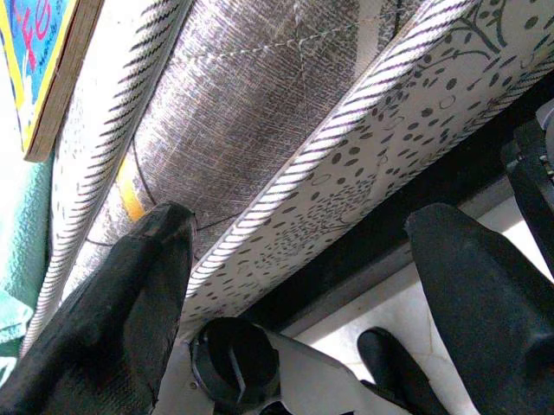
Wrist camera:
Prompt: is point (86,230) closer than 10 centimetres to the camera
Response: no

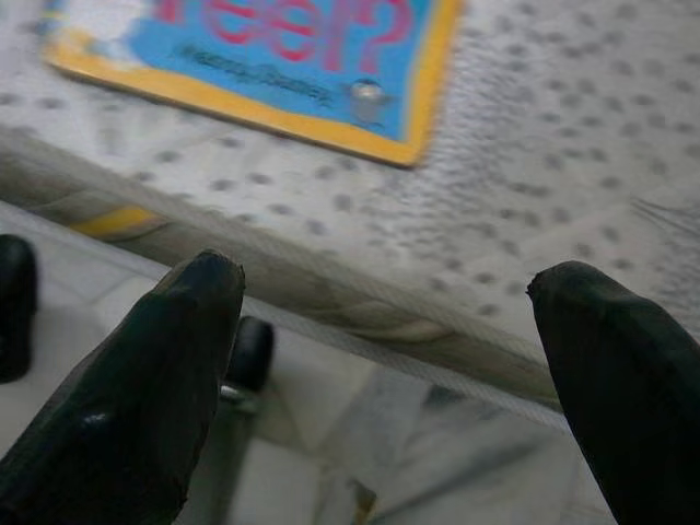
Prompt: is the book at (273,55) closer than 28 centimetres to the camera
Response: yes

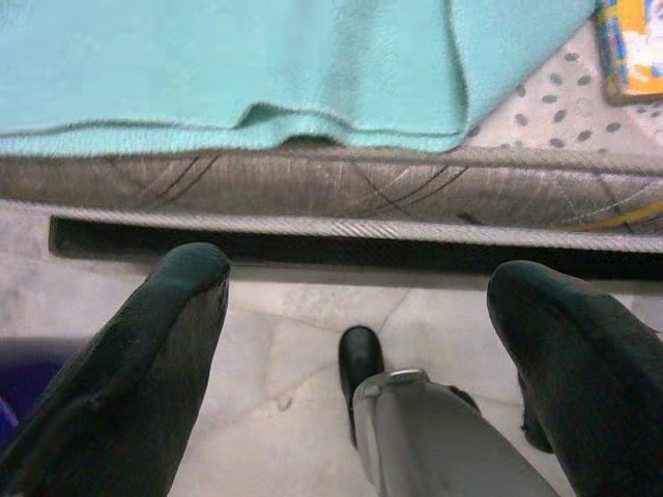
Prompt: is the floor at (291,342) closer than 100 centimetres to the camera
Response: yes

